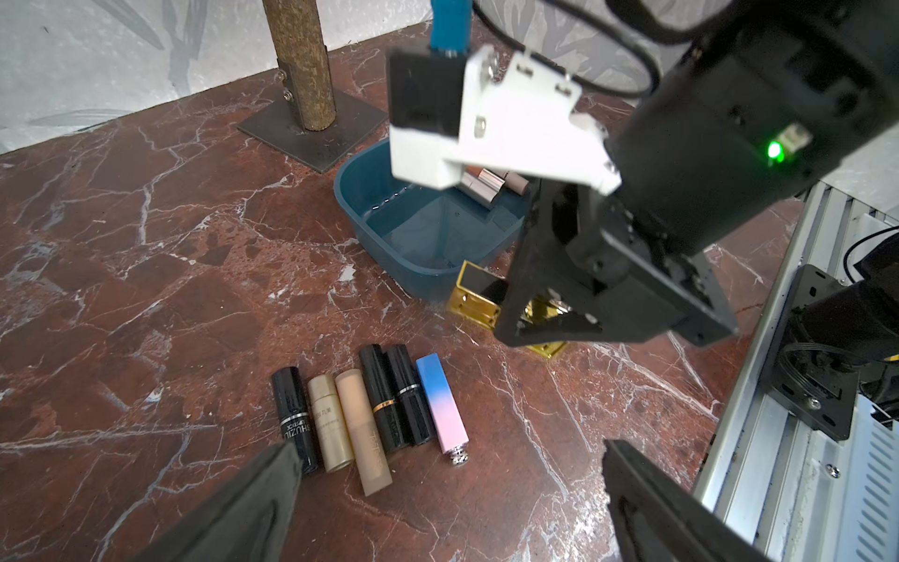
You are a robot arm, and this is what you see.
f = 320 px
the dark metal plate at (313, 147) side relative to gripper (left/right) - Left
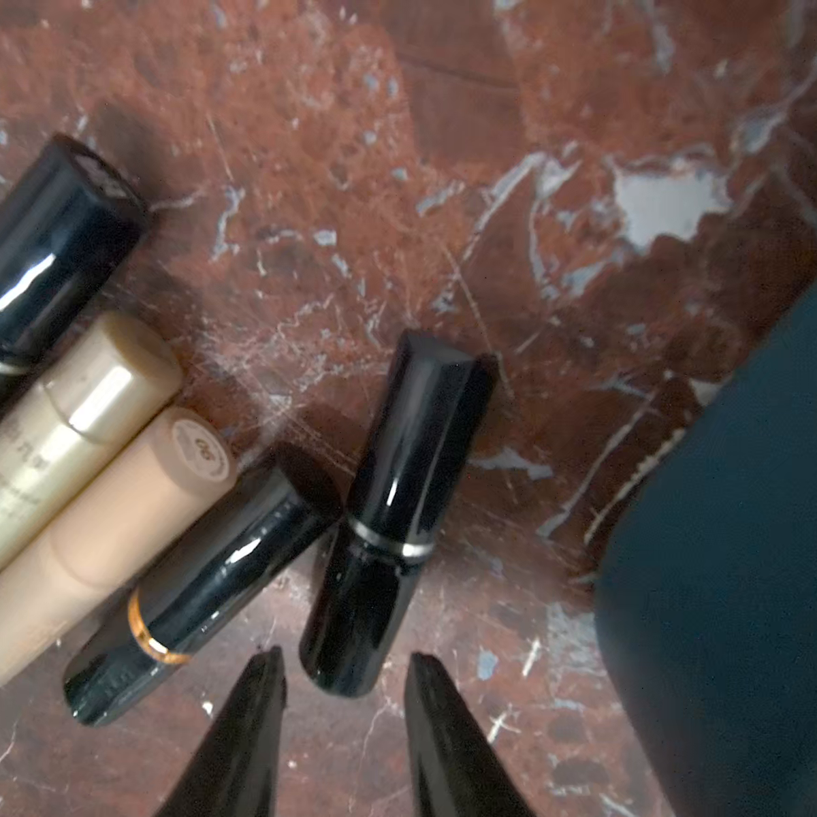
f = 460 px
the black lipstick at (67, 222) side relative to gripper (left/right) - Left
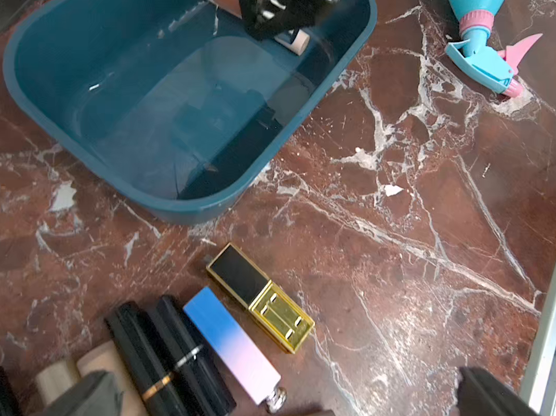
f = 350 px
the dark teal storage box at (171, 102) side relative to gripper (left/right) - Left
